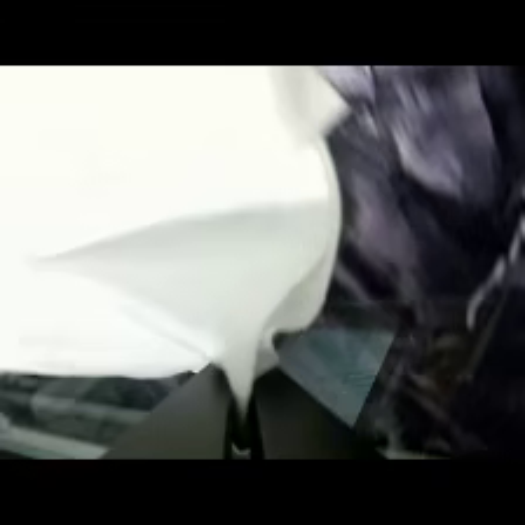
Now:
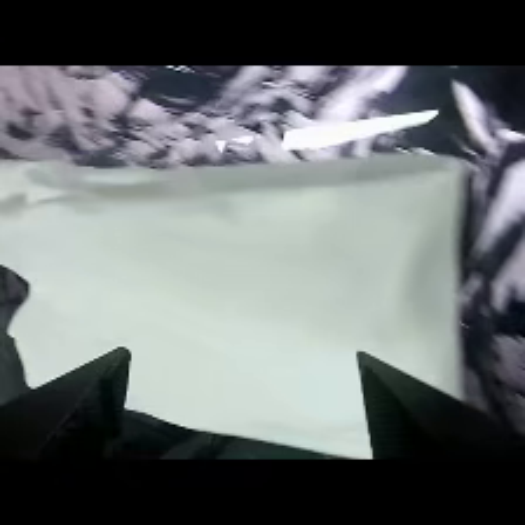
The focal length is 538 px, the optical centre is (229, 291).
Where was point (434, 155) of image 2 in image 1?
out of view
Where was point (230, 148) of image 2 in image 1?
out of view
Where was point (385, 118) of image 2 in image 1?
out of view
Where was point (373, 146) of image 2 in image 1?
out of view
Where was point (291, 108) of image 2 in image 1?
out of view
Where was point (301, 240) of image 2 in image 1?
out of view
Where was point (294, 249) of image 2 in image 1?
out of view
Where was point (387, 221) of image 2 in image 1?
out of view
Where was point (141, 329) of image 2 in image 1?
out of view
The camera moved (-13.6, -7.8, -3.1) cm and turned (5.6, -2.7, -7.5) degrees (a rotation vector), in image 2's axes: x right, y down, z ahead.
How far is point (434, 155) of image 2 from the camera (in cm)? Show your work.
In image 1: out of view, so can't triangulate
Depth ≈ 23.0 cm
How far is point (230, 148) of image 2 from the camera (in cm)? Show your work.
In image 1: out of view, so can't triangulate
Depth ≈ 29.1 cm
